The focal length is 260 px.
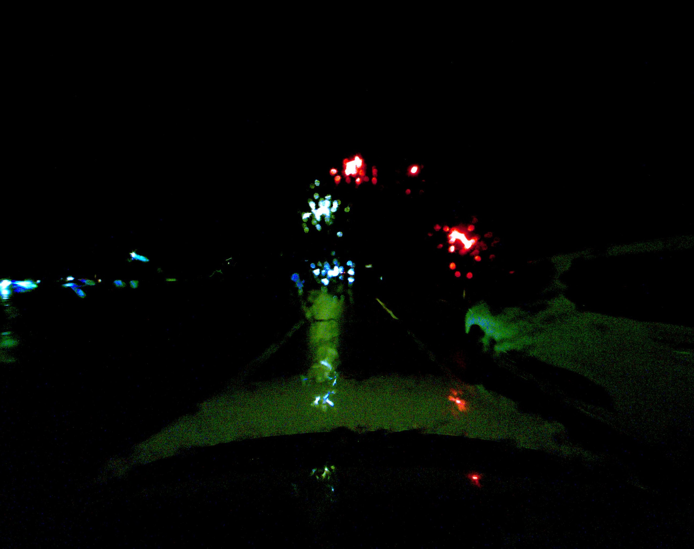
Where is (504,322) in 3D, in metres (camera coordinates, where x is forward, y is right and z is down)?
(3.46, 2.03, 0.65)

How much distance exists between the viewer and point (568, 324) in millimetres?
2449

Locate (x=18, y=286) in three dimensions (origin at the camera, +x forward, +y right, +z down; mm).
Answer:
(3499, -4488, 176)

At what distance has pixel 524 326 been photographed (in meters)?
3.07

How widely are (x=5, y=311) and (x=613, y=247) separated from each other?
7001 mm

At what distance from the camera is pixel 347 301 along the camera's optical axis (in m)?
14.0

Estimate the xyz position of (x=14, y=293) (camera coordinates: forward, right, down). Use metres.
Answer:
(3.49, -4.54, 0.27)

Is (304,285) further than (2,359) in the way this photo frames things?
Yes

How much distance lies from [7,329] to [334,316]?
278 inches

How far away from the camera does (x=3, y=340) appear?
342 centimetres

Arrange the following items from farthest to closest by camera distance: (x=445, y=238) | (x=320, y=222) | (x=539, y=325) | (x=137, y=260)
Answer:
(x=137, y=260) → (x=320, y=222) → (x=445, y=238) → (x=539, y=325)

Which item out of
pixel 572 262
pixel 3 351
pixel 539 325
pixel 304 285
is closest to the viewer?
pixel 572 262

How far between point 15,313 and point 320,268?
2852cm

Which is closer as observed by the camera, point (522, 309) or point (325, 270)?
point (522, 309)

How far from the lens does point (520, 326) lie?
10.2 feet

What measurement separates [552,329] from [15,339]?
6703 millimetres

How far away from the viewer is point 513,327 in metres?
3.25

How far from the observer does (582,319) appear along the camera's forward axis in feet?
7.64

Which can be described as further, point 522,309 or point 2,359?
point 2,359

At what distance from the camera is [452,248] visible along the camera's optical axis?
24720mm

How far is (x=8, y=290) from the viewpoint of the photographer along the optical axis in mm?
3541

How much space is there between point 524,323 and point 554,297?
1.66 ft

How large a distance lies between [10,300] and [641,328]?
688 centimetres
